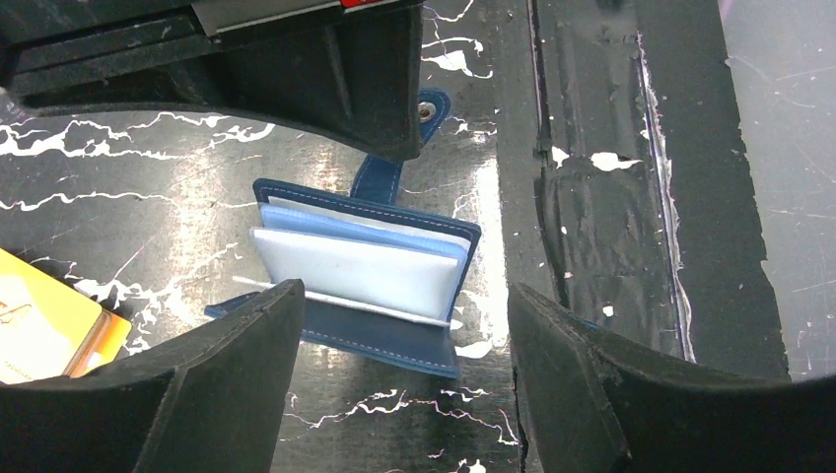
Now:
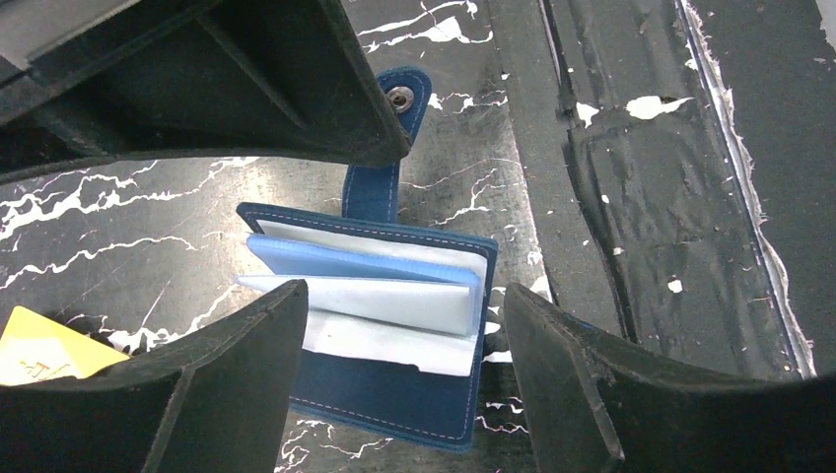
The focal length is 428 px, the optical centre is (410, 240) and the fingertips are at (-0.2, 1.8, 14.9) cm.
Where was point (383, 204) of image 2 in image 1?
[386, 193]
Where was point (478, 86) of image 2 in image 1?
[474, 114]
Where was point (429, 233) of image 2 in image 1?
[427, 215]
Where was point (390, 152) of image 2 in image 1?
[406, 152]
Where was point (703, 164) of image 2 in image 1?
[642, 215]
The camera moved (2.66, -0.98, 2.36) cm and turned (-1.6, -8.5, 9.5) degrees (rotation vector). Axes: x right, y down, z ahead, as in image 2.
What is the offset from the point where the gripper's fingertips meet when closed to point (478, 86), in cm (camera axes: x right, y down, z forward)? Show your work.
Match in image 1: (474, 114)
Lens distortion: small
Corrected for the turn = (474, 114) rotated by (1.6, 8.5, -9.5) degrees = (518, 82)
Parallax in x = 518 - 478 = 40 px
Pixels from centre = 518 - 410 = 108 px
Depth = (focal length * move right - pixels from centre * move ahead) / parallax = (428 * 2.66 - 108 * 2.36) / 40 = (1138.48 - 254.88) / 40 = 883.6 / 40 = 22.1 cm
Right of the camera = (x - centre x) * depth / focal length = (478 - 410) * 22.1 / 428 = 3.5 cm
Down from the camera = (y - centre y) * depth / focal length = (86 - 240) * 22.1 / 428 = -8.0 cm
Offset = (right, down, depth) - fingertips = (3.5, -8.0, 22.1) - (-0.2, 1.8, 14.9) = (3.7, -9.8, 7.2) cm
Would closing now pinch that exact spot? no
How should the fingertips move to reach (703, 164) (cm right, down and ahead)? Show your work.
Match in image 1: (642, 215)
Lens distortion: small
Corrected for the turn = (642, 215) rotated by (1.6, 8.5, -9.5) degrees = (723, 152)
Parallax in x = 723 - 703 = 20 px
Pixels from centre = 723 - 410 = 313 px
Depth = (focal length * move right - pixels from centre * move ahead) / parallax = (428 * 2.66 - 313 * 2.36) / 20 = (1138.48 - 738.68) / 20 = 399.8 / 20 = 20.0 cm
Right of the camera ~ 13.9 cm
Down from the camera ~ -3.6 cm
Offset = (right, down, depth) - fingertips = (13.9, -3.6, 20.0) - (-0.2, 1.8, 14.9) = (14.1, -5.4, 5.1) cm
Would closing now pinch that exact spot? no
